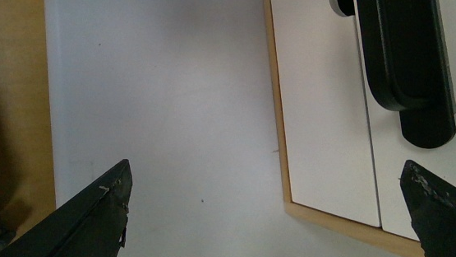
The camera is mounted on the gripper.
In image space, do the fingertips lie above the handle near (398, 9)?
No.
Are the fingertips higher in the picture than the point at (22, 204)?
Yes.
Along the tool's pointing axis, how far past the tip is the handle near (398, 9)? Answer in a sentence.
In the pointing direction, the distance still to close between the jaws and the handle near (398, 9) is 9.0 centimeters.
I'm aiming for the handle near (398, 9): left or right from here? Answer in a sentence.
To reach the handle near (398, 9), the hand has to go right.
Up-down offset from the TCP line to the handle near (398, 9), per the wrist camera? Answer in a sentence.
In the eye-in-hand camera, the up/down gap between the gripper's aim and the handle near (398, 9) is 2.5 centimeters up.
